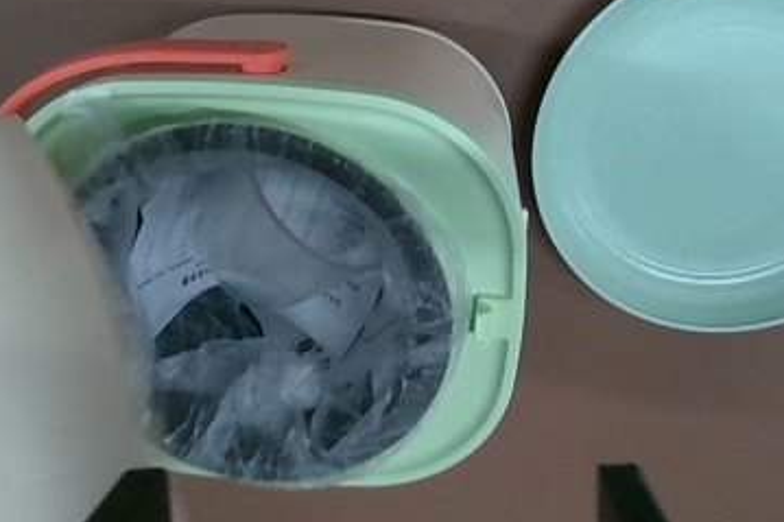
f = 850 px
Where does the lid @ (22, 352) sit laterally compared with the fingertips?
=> 9.5 cm to the left
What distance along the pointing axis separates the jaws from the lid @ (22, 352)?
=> ~5.3 cm
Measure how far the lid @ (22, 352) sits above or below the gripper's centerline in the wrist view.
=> 0.3 cm up
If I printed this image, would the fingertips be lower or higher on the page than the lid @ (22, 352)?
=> lower
